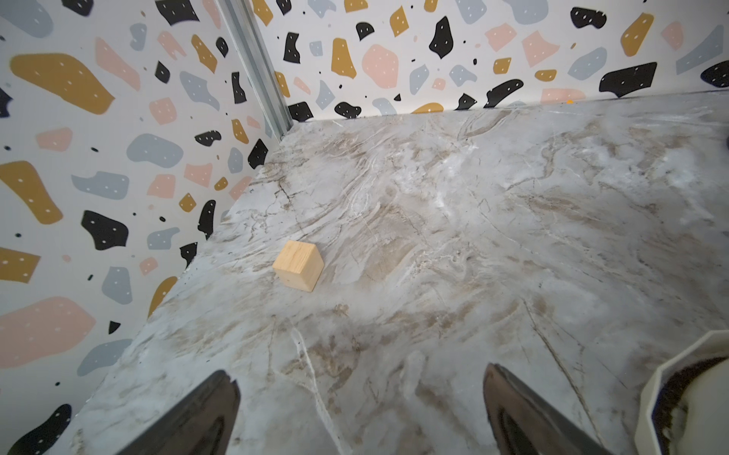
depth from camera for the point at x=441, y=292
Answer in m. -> approximately 0.208 m
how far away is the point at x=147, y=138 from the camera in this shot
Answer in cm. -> approximately 29.3 cm
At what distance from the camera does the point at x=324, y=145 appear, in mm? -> approximately 396 mm
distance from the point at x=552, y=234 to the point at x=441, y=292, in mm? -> approximately 111 mm
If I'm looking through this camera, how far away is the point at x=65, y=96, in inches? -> approximately 9.0 in
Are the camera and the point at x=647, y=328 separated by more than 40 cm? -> no
